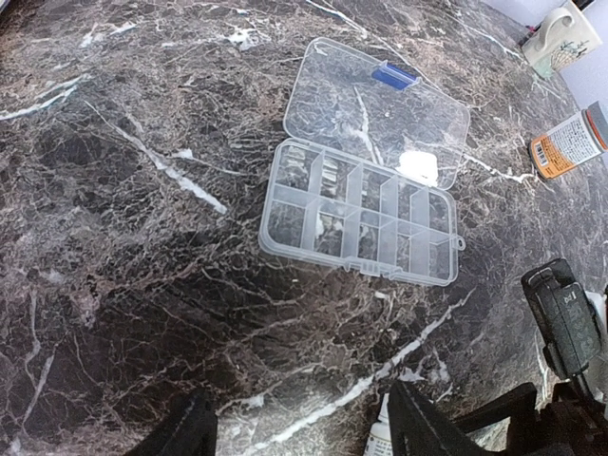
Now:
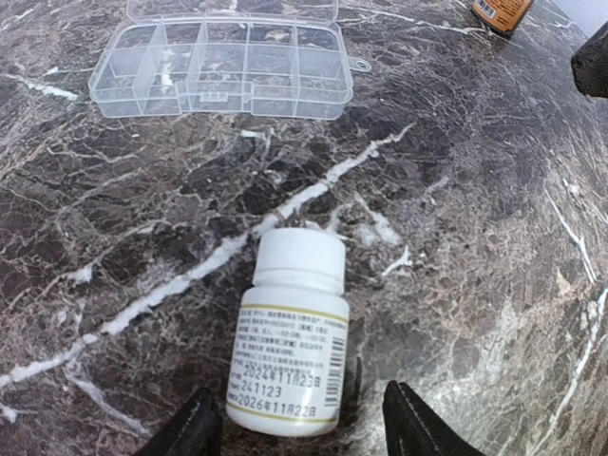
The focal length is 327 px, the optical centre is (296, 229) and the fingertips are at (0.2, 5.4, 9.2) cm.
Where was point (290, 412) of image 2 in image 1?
out of view
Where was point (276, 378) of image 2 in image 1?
out of view
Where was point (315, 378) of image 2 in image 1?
out of view
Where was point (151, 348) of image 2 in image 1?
[306, 449]
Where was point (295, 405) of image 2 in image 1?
out of view
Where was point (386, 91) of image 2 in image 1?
[464, 257]
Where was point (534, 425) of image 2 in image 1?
out of view
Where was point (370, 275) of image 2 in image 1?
[431, 401]
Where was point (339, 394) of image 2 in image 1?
out of view
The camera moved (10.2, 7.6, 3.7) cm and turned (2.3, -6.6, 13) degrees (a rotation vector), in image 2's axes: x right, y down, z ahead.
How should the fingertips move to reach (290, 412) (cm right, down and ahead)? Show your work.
Match in image 1: out of view, so can't triangulate
Depth ≈ 7.3 cm
Right of the camera ≈ -0.1 cm
Down from the camera ≈ 4.6 cm
From the fingertips = (right, down, depth) - fingertips = (-0.1, 4.6, 7.3) - (0.2, 5.4, 9.2) = (-0.3, -0.8, -1.9) cm
Would closing now pinch that exact spot? maybe
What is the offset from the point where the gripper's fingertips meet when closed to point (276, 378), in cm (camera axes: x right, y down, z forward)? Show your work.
Match in image 1: out of view, so can't triangulate
Depth ≈ 7.7 cm
Right of the camera ≈ -0.5 cm
Down from the camera ≈ 3.8 cm
From the fingertips = (right, down, depth) - fingertips = (-0.5, 3.8, 7.7) - (0.2, 5.4, 9.2) = (-0.7, -1.6, -1.5) cm
Would closing now pinch that exact spot? no
